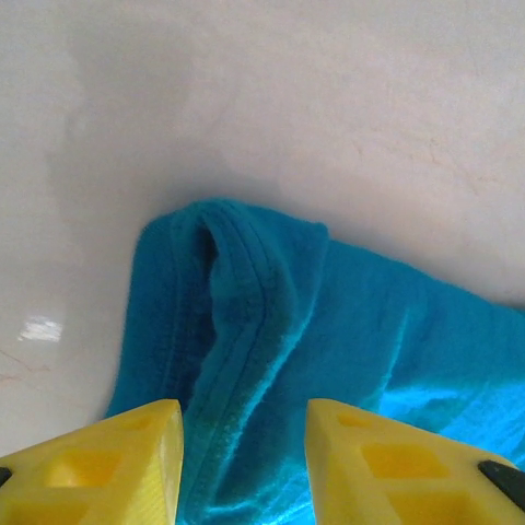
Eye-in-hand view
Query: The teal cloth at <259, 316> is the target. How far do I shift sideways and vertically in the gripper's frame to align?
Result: 3 mm to the right and 20 mm up.
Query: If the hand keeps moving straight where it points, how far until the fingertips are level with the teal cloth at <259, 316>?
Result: Roughly 11 mm.
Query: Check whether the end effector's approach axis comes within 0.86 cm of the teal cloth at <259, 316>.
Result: No.
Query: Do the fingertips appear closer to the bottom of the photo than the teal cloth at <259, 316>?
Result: Yes.
